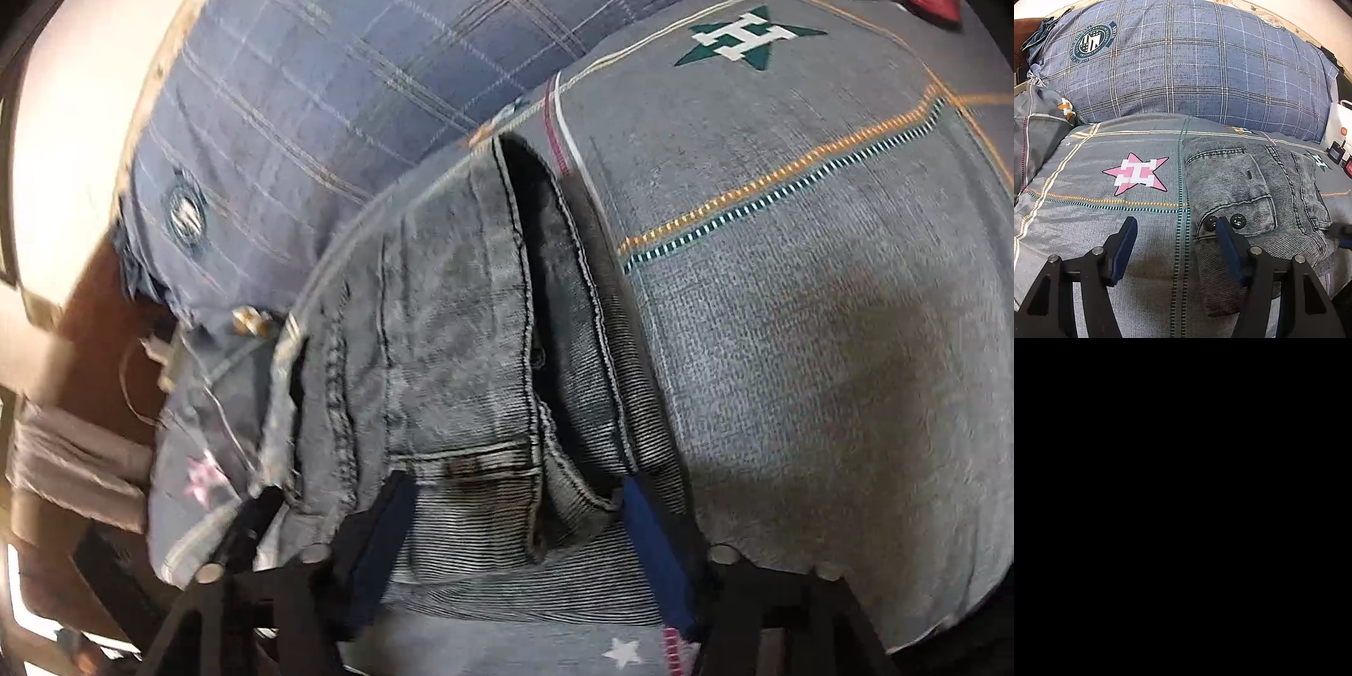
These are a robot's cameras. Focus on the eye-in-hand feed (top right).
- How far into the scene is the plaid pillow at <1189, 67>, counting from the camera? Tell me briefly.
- 38.7 centimetres or so.
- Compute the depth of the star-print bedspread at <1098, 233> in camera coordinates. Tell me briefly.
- 15.9 centimetres.
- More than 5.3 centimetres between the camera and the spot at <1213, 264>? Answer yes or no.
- Yes.
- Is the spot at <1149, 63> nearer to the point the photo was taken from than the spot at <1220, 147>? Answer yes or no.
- No.
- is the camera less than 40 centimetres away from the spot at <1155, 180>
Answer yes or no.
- Yes.
